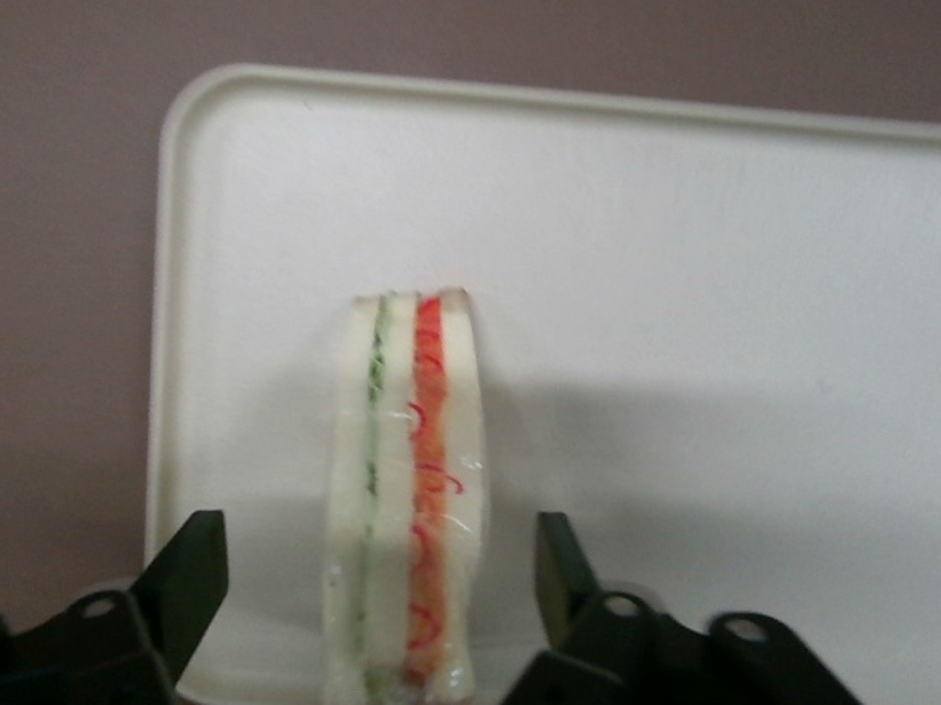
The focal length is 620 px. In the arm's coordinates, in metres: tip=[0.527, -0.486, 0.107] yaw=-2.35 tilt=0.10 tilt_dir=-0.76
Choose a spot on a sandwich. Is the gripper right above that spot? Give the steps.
Sandwich: at (403, 498)
Going straight down, the gripper lands at: (390, 499)
Error right in the image ≈ 0.004 m
Error up in the image ≈ -0.001 m
Image right, in the arm's axes = (cos(yaw), sin(yaw)) = (cos(-2.35), sin(-2.35)) = (-0.703, -0.711)
Image up, in the arm's axes = (-sin(yaw), cos(yaw)) = (0.711, -0.703)
Move = error right · image right + error up · image up = 0.004 · (-0.703, -0.711) + (-0.001) · (0.711, -0.703) = (-0.004, -0.002) m
Target = tip + move = (0.527, -0.486) + (-0.004, -0.002) = (0.523, -0.488) m
Distance to move = √((-0.004)² + (-0.002)²) = 0.004 m
Lined up (within 0.02 m)? 0.004 < 0.02, so yes
